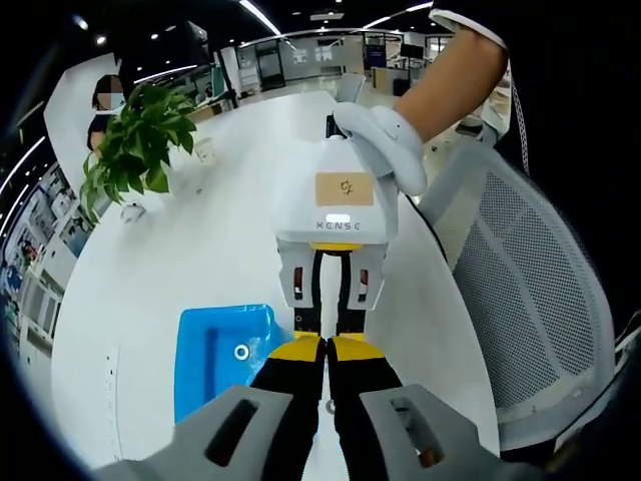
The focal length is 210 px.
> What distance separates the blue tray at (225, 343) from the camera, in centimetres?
22.6 cm.
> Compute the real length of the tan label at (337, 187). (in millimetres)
25 mm.
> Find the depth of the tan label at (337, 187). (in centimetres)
9.0 cm.
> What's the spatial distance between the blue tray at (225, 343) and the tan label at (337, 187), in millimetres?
243 mm.
